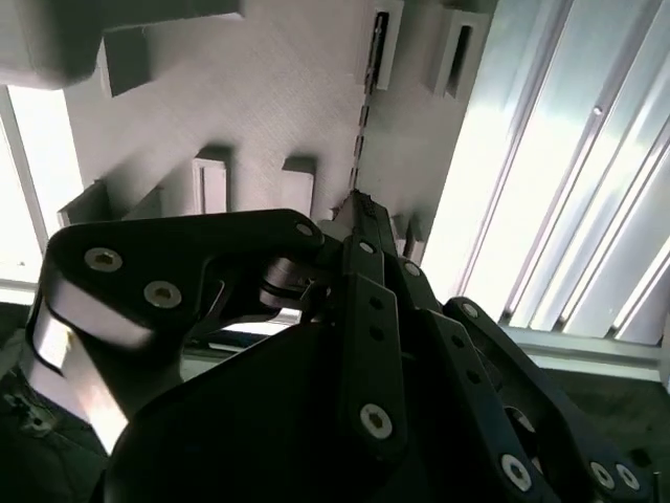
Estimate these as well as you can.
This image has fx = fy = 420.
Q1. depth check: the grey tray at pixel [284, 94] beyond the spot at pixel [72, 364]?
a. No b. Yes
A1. b.

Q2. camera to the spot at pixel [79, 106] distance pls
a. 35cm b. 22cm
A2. b.

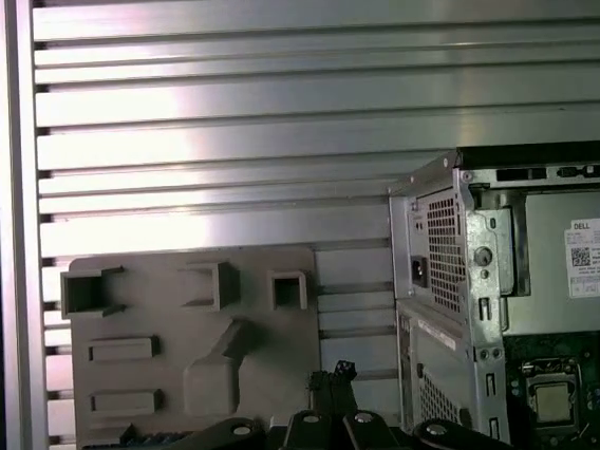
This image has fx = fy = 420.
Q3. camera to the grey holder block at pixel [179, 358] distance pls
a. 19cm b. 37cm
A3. b.

